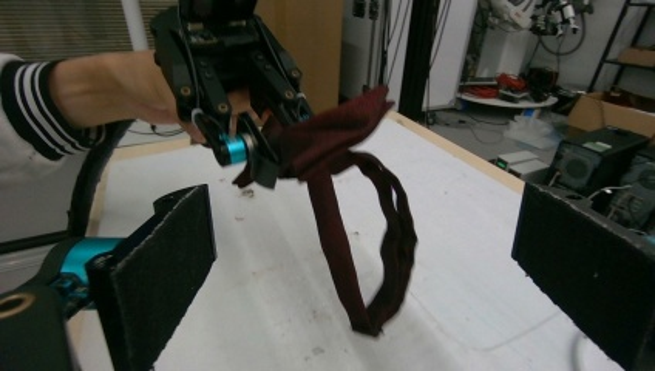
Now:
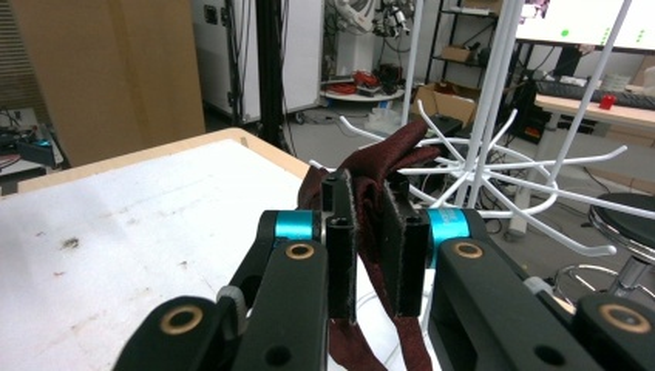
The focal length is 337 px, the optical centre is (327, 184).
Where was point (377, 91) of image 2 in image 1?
[523, 97]
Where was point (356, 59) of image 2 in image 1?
[502, 60]
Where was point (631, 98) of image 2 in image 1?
out of view
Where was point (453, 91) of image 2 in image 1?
[629, 103]
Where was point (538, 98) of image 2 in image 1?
out of view
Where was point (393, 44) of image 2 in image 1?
[551, 45]
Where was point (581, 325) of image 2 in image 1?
on the gripper
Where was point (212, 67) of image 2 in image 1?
[351, 59]
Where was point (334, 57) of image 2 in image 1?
[476, 58]
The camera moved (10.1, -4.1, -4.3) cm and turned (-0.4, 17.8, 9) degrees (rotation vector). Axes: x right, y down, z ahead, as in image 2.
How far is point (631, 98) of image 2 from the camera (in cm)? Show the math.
In image 1: out of view, so can't triangulate
Depth ≈ 119.8 cm
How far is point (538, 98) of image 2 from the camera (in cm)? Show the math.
In image 1: out of view, so can't triangulate
Depth ≈ 120.7 cm
